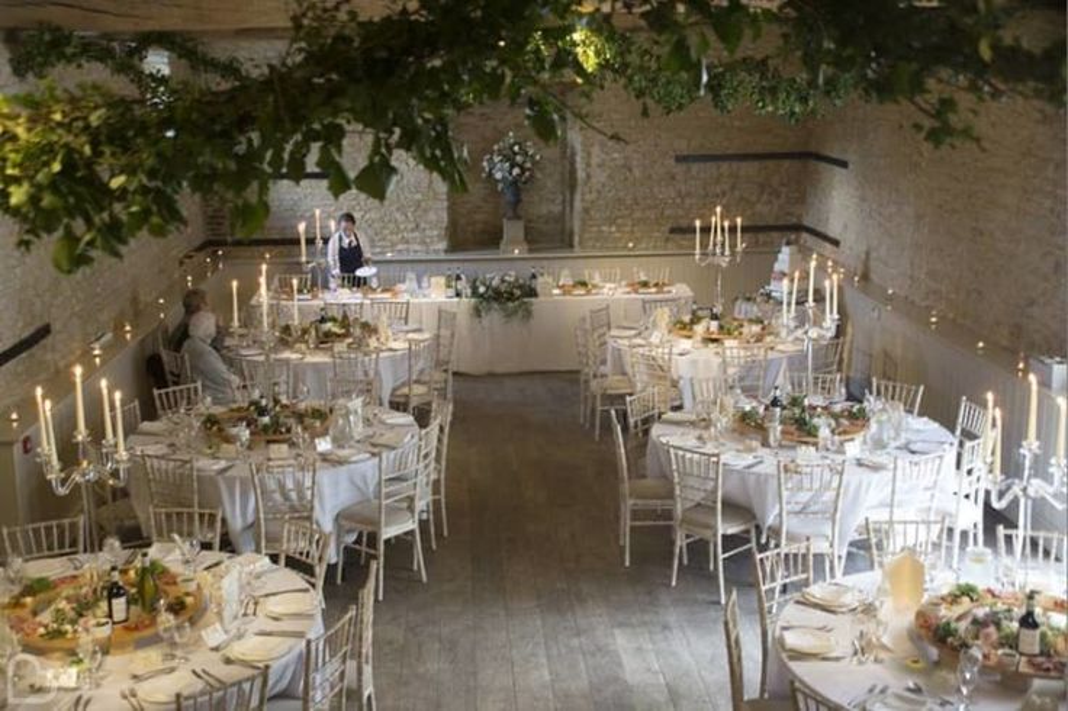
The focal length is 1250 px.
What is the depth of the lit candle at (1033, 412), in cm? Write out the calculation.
Opposite edges: (1033, 373), (1032, 442)
Actual span ~ 31.7 cm
Span in the image = sqrt((1033 - 1032)**2 + (442 - 373)**2) = 69 px
Distance from the camera = focal length * actual span / span in the image = 1250 * 31.7 / 69 = 574.3 cm
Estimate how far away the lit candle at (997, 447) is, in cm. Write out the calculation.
Opposite edges: (998, 406), (995, 478)
Actual span ~ 37.5 cm
Span in the image = sqrt((998 - 995)**2 + (478 - 406)**2) = 72 px
Distance from the camera = focal length * actual span / span in the image = 1250 * 37.5 / 72 = 651.0 cm
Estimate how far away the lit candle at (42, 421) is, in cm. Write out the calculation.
Opposite edges: (38, 385), (46, 449)
Actual span ~ 32.4 cm
Span in the image = sqrt((46 - 38)**2 + (449 - 385)**2) = 64 px
Distance from the camera = focal length * actual span / span in the image = 1250 * 32.4 / 64 = 632.8 cm
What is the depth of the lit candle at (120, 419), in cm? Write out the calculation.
Opposite edges: (117, 389), (122, 455)
Actual span ~ 32.8 cm
Span in the image = sqrt((122 - 117)**2 + (455 - 389)**2) = 66 px
Distance from the camera = focal length * actual span / span in the image = 1250 * 32.8 / 66 = 621.2 cm
